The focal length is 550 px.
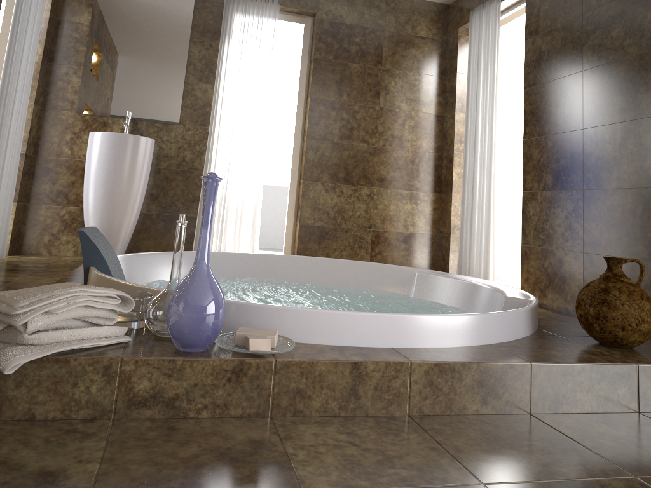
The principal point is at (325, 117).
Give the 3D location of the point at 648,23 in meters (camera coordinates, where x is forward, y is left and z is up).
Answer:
(2.87, -1.69, 0.49)

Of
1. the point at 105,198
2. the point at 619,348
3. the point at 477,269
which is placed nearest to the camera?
the point at 619,348

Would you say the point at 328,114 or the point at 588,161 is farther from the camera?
the point at 328,114

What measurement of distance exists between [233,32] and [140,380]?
3657 mm

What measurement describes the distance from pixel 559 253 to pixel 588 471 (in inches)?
95.0

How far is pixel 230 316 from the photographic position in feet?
4.79

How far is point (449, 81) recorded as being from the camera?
5.02 meters

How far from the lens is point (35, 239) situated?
4015 millimetres

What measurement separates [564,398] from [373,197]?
10.9ft

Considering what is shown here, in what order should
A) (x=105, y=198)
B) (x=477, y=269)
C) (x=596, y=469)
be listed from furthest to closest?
(x=477, y=269) → (x=105, y=198) → (x=596, y=469)

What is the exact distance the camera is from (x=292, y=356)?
4.21 ft

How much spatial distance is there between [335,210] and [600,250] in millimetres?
2156

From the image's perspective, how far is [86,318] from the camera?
1245mm

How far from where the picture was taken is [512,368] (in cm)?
140

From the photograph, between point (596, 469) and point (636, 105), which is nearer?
point (596, 469)

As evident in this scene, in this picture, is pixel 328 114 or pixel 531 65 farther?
pixel 328 114

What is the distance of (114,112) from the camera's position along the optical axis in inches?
168

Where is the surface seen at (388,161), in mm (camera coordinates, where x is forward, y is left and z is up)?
(4813, -549, -380)

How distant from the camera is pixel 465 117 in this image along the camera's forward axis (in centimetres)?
454

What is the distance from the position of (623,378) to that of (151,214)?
11.5ft

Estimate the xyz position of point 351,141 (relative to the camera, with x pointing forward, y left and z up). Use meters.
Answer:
(4.75, -0.23, -0.20)

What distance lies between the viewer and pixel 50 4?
4.09 metres

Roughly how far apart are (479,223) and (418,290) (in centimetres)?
152
